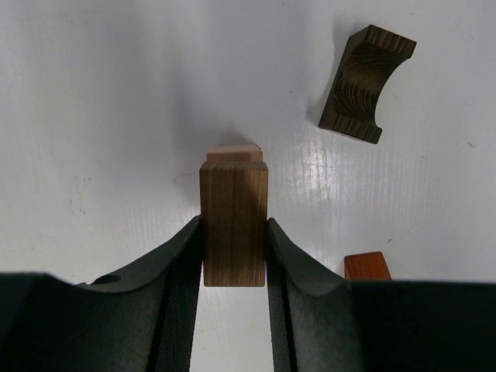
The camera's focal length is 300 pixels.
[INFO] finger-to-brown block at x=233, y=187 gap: 2.5 cm
